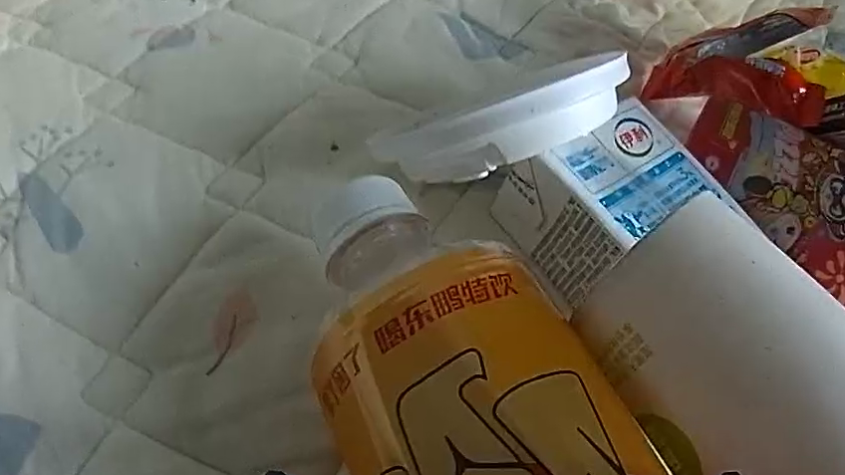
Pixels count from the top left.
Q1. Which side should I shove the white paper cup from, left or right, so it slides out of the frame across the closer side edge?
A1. Left.

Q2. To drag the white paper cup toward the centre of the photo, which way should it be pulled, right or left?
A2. Left.

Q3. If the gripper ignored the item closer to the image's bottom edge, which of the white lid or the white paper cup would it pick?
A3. The white lid.

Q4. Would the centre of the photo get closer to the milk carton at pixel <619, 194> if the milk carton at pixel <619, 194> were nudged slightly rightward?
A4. No.

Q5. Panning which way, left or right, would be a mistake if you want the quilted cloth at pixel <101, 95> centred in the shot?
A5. Right.

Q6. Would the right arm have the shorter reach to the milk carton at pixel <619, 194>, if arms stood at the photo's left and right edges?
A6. Yes.

